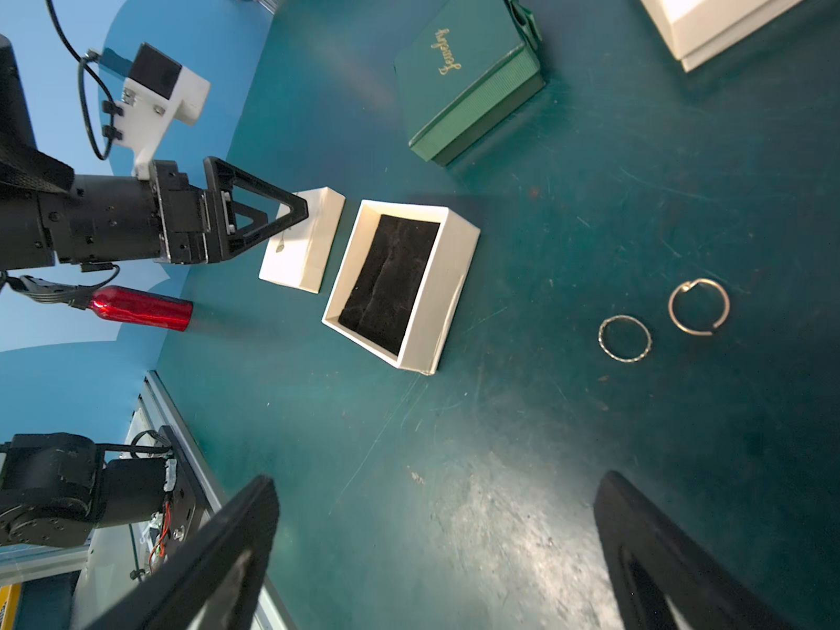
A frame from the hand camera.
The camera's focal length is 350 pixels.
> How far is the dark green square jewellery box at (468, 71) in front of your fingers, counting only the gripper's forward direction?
I'd say 17.7 cm.
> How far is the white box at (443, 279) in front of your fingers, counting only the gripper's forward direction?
I'd say 12.2 cm.
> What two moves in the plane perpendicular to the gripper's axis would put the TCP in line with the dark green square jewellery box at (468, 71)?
To center the dark green square jewellery box at (468, 71) on the tool axis, the gripper moves 1.7 cm to the right and 10.9 cm up.
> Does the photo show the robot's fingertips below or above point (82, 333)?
In the photo, the robot's fingertips are below point (82, 333).
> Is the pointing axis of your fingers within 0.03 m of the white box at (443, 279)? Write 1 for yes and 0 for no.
1
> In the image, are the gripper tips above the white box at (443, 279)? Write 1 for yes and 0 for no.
0.
